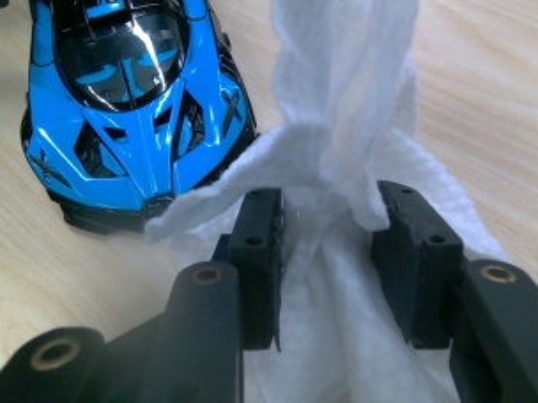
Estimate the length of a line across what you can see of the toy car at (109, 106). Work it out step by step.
True size ≈ 6.6 cm
Edge pixels: (27, 106), (250, 106)
Size in the image = 250 − 27 = 223 px
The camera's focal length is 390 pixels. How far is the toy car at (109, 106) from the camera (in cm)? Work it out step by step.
Distance = focal length × true size ÷ size in the image = 390 × 6.6 ÷ 223 = 11.5 cm
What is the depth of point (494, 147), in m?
0.123
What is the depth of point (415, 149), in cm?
10.5
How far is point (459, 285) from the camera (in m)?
0.068
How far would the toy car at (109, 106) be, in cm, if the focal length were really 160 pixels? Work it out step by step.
Distance = focal length × true size ÷ size in the image = 160 × 6.6 ÷ 223 = 4.7 cm
